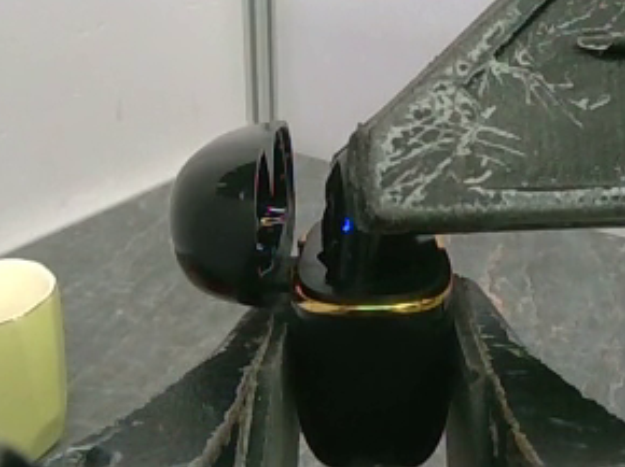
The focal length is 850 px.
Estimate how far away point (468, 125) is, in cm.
10.8
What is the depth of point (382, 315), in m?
0.109
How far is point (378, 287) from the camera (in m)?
0.112
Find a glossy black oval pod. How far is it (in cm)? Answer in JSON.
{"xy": [233, 192], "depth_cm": 10.7}
